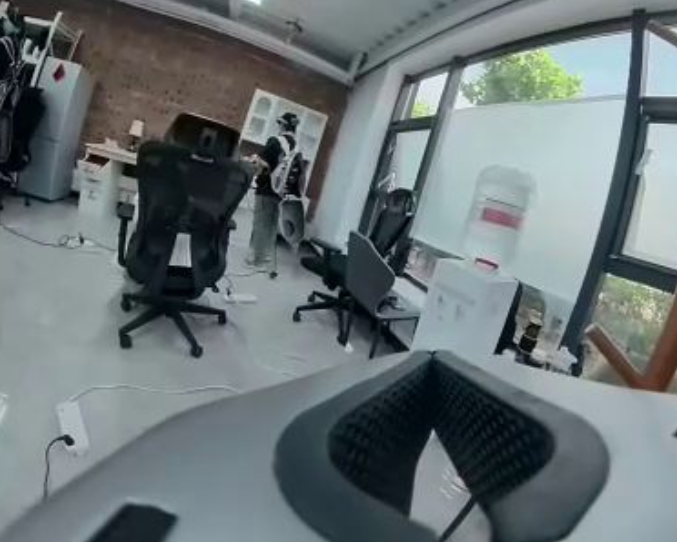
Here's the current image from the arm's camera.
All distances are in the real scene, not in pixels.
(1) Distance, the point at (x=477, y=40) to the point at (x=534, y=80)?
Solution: Just about 71.1 cm.
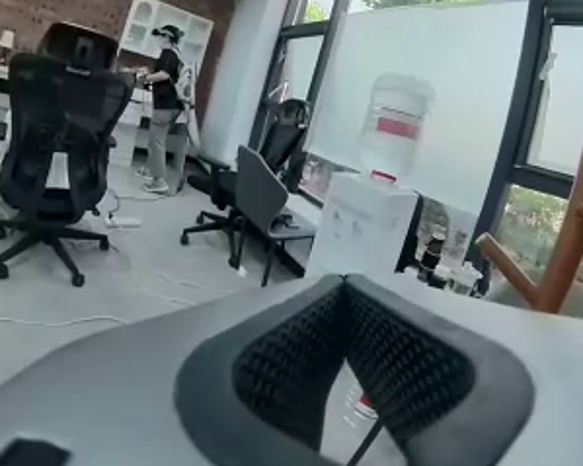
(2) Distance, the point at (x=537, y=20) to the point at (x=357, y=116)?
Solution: Just about 132.7 cm.
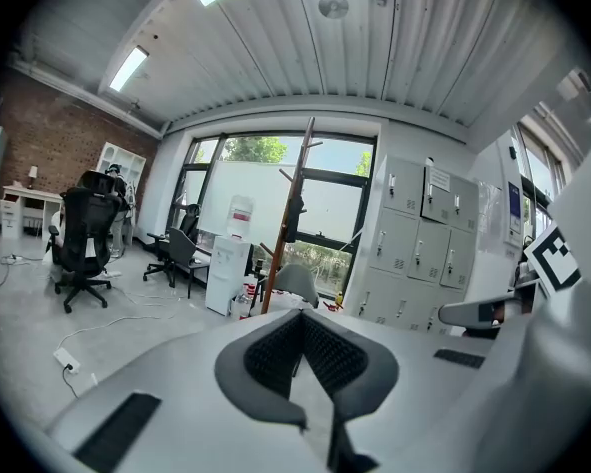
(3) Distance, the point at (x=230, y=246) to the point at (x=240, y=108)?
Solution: Just about 209.9 cm.
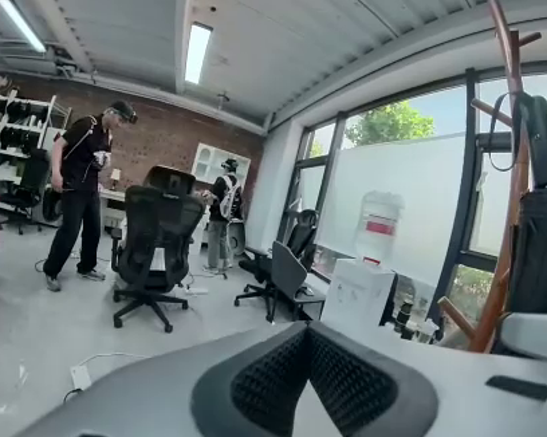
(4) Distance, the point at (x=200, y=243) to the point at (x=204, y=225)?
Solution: Just about 29.3 cm.
